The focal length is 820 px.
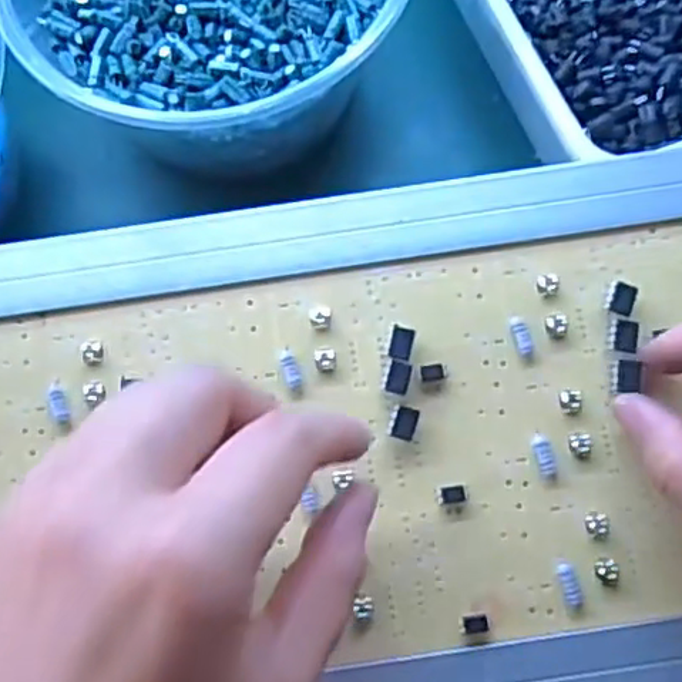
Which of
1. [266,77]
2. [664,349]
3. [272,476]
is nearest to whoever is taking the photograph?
[272,476]

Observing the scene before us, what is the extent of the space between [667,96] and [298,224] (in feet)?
0.489

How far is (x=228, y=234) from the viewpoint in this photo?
245 mm

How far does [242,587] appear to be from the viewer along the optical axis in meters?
0.158

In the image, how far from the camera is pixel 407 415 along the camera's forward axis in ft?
0.769

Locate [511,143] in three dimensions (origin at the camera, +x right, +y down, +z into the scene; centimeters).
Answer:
(7.2, -8.3, 34.0)

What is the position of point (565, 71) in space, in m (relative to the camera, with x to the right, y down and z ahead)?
(0.083, -0.099, 0.297)

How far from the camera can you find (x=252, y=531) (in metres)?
0.160

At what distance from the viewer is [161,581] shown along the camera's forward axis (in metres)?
0.147

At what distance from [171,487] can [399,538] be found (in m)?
0.092

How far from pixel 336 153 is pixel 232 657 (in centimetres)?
23.7

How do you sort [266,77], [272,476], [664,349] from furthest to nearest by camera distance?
1. [266,77]
2. [664,349]
3. [272,476]

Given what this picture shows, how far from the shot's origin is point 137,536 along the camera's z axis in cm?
15.4

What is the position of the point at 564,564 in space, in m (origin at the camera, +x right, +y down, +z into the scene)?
(0.062, 0.061, 0.233)

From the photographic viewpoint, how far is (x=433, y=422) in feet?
0.792

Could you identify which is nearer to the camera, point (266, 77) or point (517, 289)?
point (517, 289)

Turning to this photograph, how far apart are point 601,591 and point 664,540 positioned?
0.91 inches

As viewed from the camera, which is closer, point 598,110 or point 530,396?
point 530,396

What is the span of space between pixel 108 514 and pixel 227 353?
0.089 m

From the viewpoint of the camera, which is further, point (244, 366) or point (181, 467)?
point (244, 366)

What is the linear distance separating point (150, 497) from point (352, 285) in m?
0.104

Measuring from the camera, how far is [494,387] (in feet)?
0.795

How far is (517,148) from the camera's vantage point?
1.112 feet
